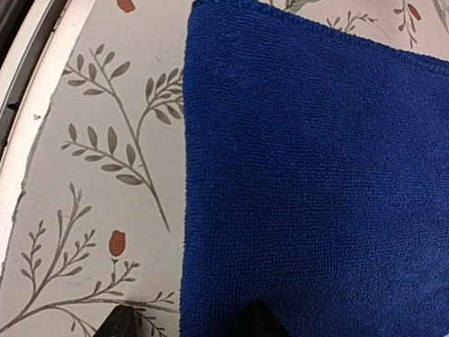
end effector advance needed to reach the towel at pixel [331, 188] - 0.023m
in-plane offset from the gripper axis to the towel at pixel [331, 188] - 0.049m to the right, 0.035m up
